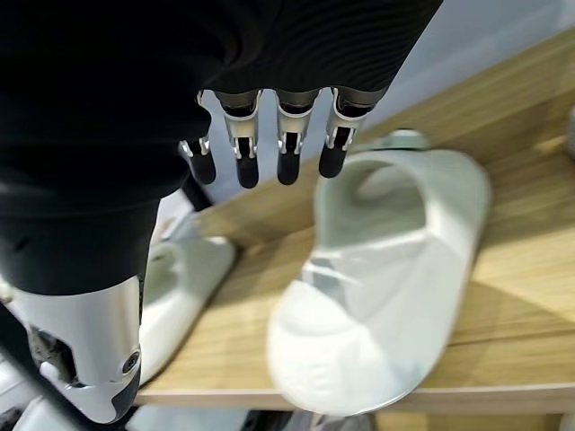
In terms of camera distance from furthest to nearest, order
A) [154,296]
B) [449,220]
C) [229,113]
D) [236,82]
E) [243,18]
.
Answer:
[154,296] → [449,220] → [229,113] → [236,82] → [243,18]

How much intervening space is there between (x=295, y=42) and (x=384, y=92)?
5.0cm

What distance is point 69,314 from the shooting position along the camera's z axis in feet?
0.215

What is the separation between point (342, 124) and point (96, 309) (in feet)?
0.409

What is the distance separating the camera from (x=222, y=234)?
0.490 meters

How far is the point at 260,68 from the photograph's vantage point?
0.240 ft

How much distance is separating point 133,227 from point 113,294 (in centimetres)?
1.8

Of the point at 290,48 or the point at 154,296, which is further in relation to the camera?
the point at 154,296

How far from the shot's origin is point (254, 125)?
14.9 cm

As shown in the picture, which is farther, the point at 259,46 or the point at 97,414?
the point at 97,414

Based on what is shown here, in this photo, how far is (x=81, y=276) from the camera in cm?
6.1

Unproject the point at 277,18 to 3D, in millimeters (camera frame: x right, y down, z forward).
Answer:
(1, -43, 59)

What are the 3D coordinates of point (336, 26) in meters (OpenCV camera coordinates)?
(0.014, -0.044, 0.062)

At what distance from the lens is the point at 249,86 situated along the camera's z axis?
8.1 cm

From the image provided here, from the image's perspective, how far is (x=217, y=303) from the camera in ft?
1.283

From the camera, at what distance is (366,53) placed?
0.071m

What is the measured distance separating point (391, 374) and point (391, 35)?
149mm

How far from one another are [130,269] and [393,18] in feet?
0.272

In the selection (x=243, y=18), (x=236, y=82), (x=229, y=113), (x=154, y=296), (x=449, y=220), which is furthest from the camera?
(x=154, y=296)

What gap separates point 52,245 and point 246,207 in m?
0.386

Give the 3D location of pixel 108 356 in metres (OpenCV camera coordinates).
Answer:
(-0.044, 0.034, 0.076)

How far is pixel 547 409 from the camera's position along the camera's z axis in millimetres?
125
